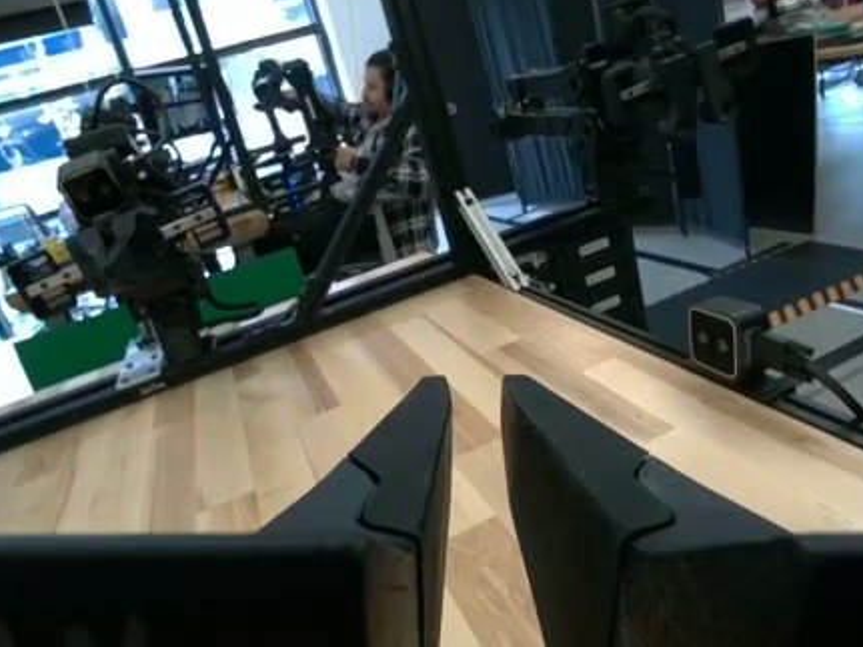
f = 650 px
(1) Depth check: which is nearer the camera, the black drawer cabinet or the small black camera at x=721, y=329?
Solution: Pretty sure it's the small black camera.
